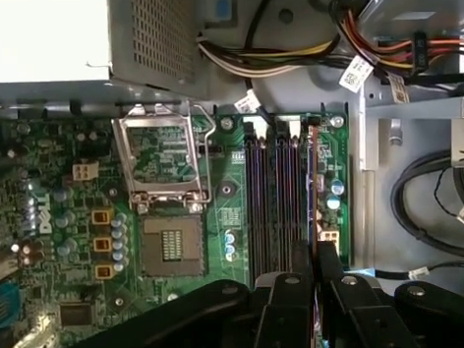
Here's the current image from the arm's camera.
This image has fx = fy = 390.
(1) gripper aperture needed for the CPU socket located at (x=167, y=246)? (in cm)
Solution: 4.1 cm
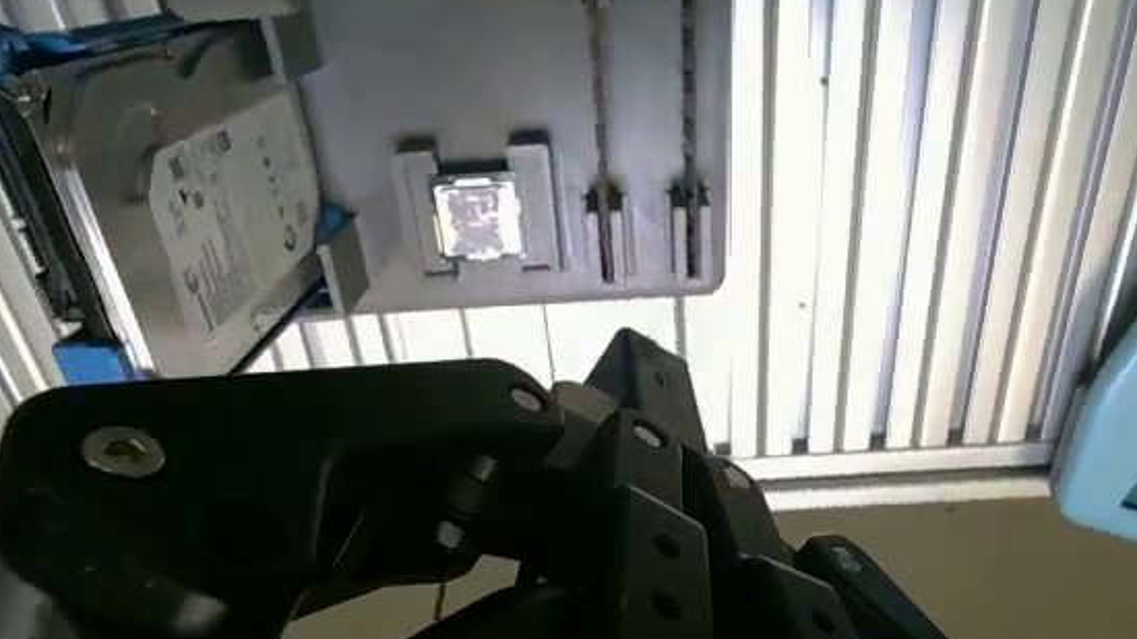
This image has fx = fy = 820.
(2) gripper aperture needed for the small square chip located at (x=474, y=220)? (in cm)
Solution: 3.8 cm
